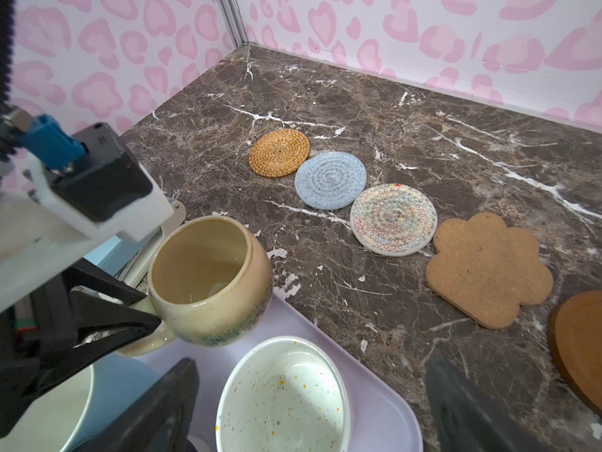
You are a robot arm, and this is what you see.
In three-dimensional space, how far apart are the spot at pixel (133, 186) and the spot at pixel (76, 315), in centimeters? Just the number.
7.8

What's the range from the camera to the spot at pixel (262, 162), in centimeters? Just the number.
42.6

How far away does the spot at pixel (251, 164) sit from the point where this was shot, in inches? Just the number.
17.0

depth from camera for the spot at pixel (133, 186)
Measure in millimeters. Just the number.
124

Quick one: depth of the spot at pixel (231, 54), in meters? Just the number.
0.666

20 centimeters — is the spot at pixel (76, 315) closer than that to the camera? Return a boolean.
True

